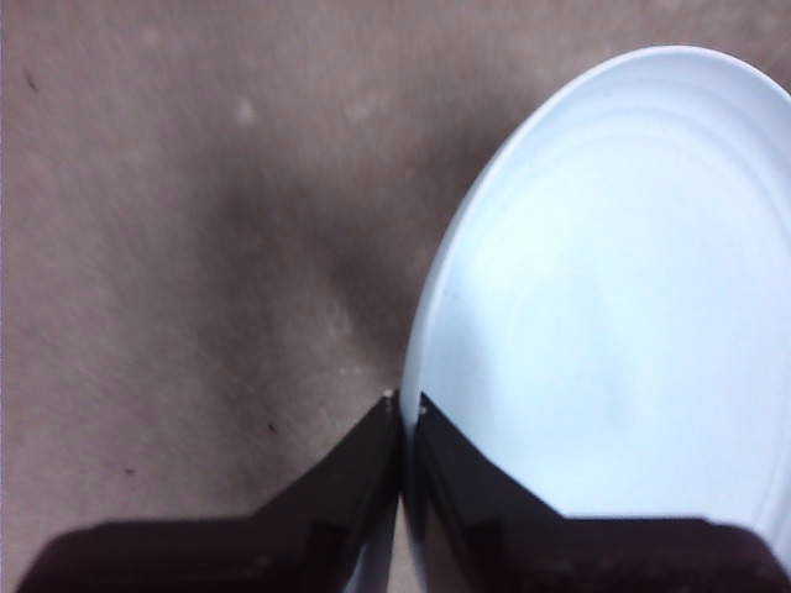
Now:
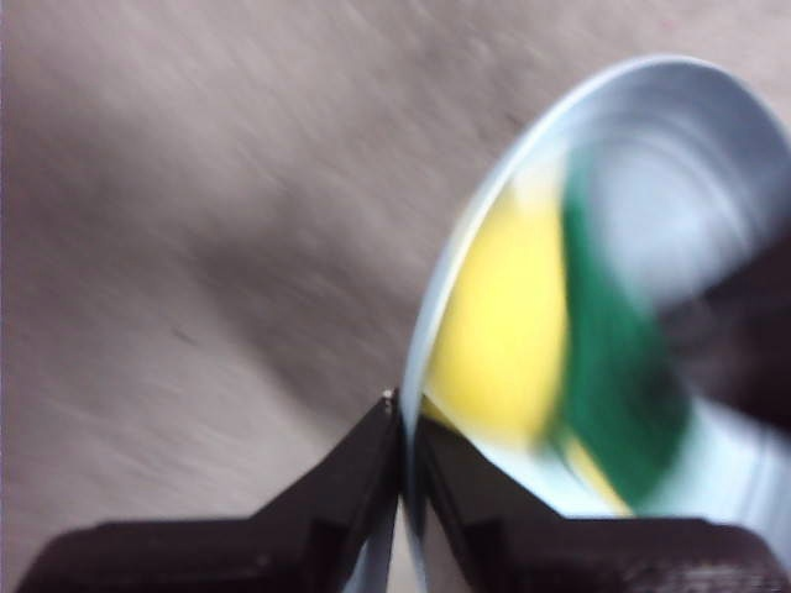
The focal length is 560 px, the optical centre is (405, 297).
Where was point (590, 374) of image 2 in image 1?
out of view
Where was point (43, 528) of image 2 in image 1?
hidden
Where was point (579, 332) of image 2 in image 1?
out of view
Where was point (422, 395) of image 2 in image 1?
moved
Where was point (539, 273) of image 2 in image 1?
out of view
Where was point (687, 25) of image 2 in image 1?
out of view
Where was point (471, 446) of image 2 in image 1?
on the gripper
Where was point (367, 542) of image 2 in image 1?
on the gripper
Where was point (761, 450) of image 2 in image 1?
out of view
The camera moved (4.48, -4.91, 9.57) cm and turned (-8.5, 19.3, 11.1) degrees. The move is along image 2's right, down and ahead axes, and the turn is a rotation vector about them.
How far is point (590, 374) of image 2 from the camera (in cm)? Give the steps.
Same point in image 1: out of view, so can't triangulate
Depth by eye ≈ 18.1 cm
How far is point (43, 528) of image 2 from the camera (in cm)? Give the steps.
Same point in image 1: hidden, so can't triangulate
Depth by eye ≈ 21.3 cm
